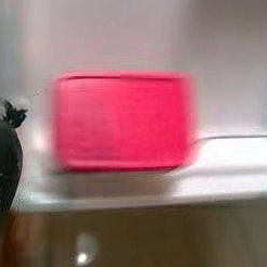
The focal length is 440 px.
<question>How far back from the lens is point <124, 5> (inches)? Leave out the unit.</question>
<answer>9.9</answer>
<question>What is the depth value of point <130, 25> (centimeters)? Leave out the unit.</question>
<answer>25.9</answer>
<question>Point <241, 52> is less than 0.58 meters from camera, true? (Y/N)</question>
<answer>Y</answer>
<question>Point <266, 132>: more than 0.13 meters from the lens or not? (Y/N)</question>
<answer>Y</answer>
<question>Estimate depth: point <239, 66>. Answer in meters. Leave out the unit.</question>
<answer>0.291</answer>
